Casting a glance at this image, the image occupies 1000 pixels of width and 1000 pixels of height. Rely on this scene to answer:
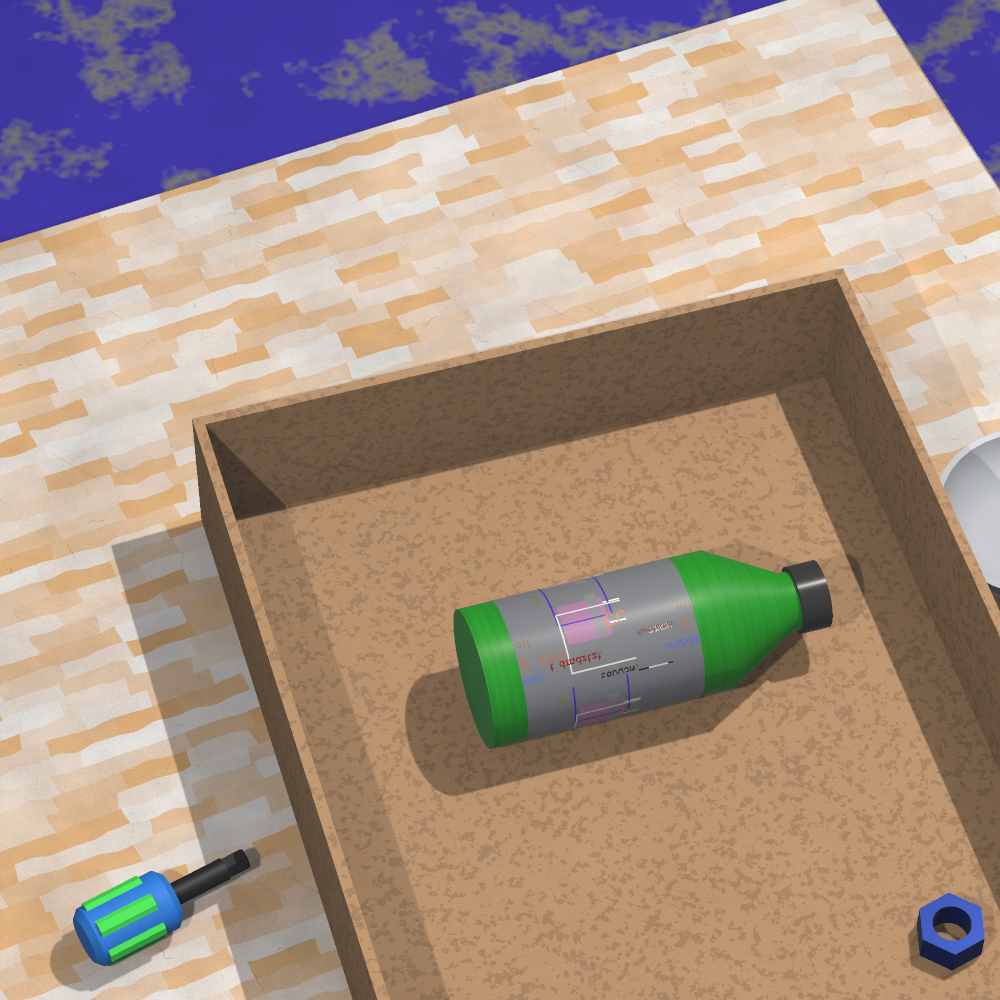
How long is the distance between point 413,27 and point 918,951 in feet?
4.226

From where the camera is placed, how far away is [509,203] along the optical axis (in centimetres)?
186.0

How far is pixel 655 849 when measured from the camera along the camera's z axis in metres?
1.644

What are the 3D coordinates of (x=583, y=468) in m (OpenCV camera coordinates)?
(0.038, -0.014, 1.763)

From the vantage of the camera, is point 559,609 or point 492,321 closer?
point 559,609

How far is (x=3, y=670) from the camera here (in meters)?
1.699

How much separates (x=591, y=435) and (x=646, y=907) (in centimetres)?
24.9

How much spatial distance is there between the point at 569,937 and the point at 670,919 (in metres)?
0.043

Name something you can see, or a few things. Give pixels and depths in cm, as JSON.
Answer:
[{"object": "nut", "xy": [958, 916], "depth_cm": 161.8}, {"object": "screwdriver", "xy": [145, 909], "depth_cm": 159.7}]

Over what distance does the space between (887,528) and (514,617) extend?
201 millimetres

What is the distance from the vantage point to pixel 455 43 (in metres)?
2.760

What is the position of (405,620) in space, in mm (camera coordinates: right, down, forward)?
(-42, 53, 1713)

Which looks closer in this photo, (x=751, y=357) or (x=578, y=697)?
(x=578, y=697)

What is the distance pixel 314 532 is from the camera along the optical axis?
5.711 feet

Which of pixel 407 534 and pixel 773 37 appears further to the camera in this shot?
pixel 773 37

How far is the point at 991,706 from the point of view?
1.658m

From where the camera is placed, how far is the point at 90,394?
1790 mm

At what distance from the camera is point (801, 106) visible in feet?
6.228
